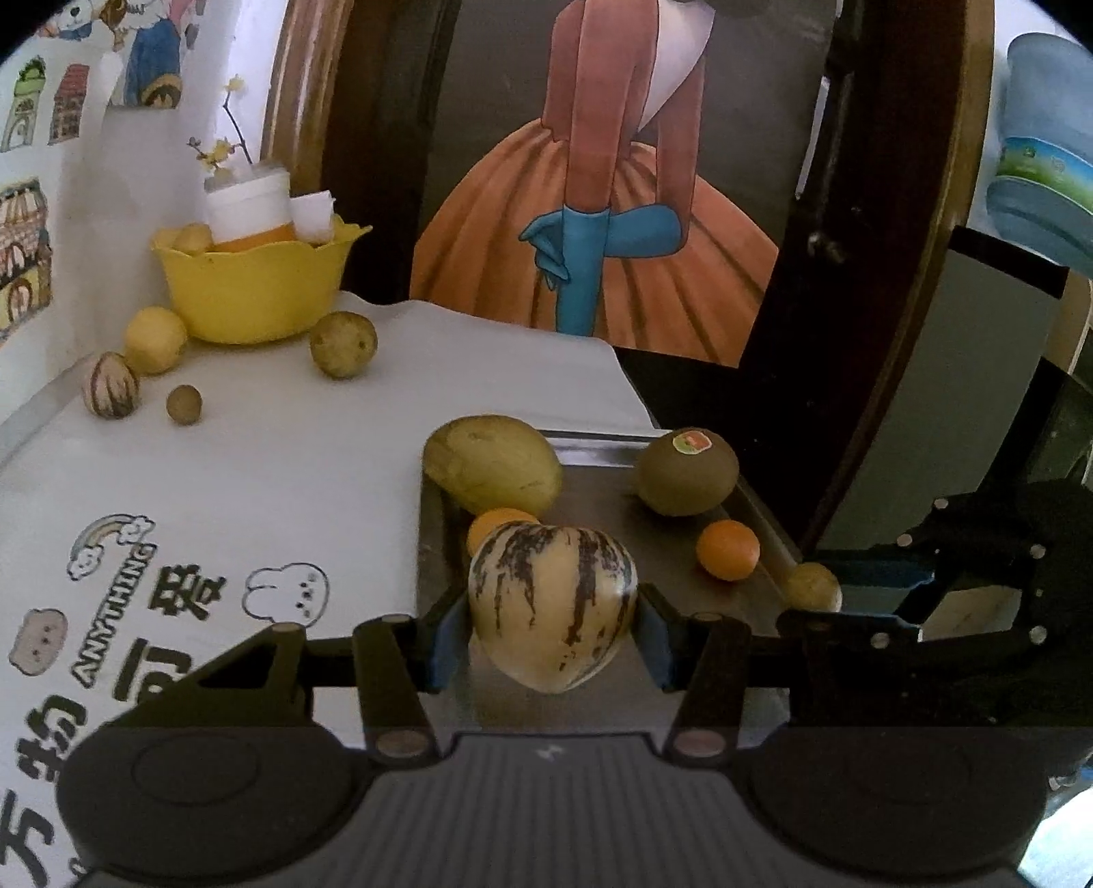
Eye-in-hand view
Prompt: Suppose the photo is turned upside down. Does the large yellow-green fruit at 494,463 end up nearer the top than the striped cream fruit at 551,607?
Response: no

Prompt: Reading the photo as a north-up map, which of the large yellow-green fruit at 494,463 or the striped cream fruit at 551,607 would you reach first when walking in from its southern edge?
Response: the striped cream fruit

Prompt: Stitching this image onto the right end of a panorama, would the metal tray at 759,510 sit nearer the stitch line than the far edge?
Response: no

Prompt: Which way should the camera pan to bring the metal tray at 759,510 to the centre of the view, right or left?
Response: right

